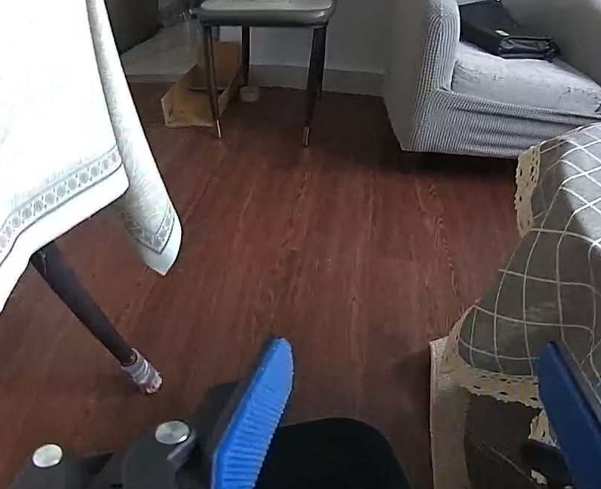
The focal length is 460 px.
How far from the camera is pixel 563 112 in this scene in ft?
3.495

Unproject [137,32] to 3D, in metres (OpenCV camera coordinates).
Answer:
(-1.032, -1.211, 2.381)

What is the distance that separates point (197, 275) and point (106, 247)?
27.3 centimetres

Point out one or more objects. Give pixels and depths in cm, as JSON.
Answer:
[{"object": "grey armchair", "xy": [512, 63], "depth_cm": 109.0}, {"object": "dark leg", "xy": [97, 329], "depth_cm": 62.9}]

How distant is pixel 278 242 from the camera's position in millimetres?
1075

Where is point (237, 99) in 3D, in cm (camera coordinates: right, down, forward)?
(-26.2, -55.3, 170.5)

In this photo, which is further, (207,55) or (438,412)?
(207,55)

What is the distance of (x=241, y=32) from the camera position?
5.535 ft

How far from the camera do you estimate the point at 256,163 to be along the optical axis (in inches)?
52.80

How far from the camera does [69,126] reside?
14.87 inches

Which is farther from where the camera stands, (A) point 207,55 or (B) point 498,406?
(A) point 207,55

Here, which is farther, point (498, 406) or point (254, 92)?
point (254, 92)

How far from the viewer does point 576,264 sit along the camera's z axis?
0.284 m

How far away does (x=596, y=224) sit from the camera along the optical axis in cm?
28.4

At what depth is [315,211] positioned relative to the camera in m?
1.163

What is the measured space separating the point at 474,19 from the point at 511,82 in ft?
1.184

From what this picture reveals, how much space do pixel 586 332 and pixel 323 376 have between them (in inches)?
21.79

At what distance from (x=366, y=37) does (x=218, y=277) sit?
1.124 m
